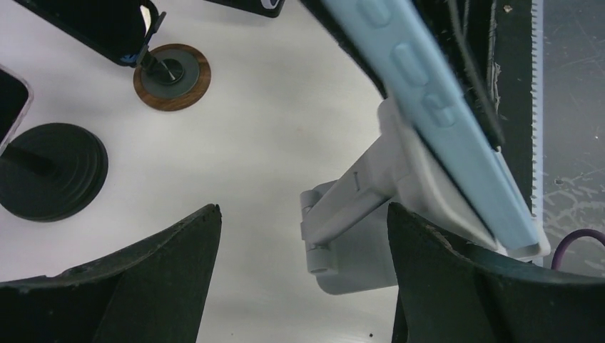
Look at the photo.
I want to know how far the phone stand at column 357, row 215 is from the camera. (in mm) 130 millimetres.
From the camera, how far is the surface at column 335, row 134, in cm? 36.6 centimetres.
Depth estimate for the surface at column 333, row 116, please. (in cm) 37.2 centimetres.
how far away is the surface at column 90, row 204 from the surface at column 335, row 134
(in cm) 28.3 centimetres.
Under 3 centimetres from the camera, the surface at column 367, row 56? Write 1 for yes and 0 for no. 0
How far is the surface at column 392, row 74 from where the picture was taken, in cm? 7.8 centimetres.
